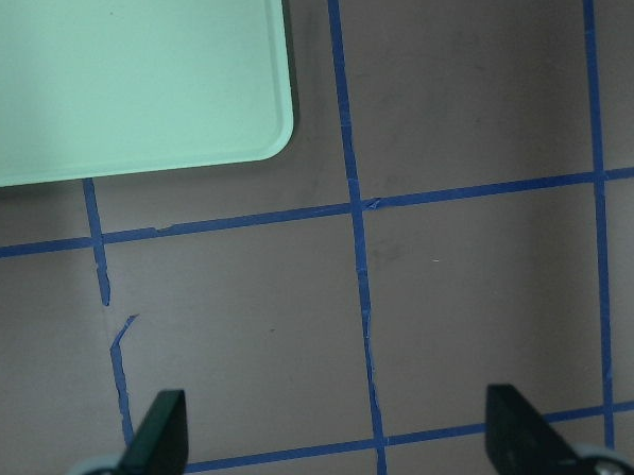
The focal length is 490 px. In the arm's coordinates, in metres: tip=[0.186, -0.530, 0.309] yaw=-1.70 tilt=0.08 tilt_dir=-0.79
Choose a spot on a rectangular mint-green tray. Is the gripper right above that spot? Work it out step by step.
Rectangular mint-green tray: pixel (97, 70)
Where the gripper would land: (296, 267)
Offset right in the picture ≈ -0.174 m
Offset up in the picture ≈ 0.184 m
Picture right, in the arm's axes = (cos(yaw), sin(yaw)) = (cos(-1.70), sin(-1.70)) = (-0.129, -0.992)
Picture up, in the arm's axes = (-sin(yaw), cos(yaw)) = (0.992, -0.129)
Move = offset right · picture right + offset up · picture up = -0.174 · (-0.129, -0.992) + 0.184 · (0.992, -0.129) = (0.205, 0.149) m
New position = tip + move = (0.186, -0.530) + (0.205, 0.149) = (0.391, -0.381) m
Length of the move = √(0.205² + 0.149²) = 0.253 m
Lined up (within 0.02 m)? 0.253 ≥ 0.02, so no
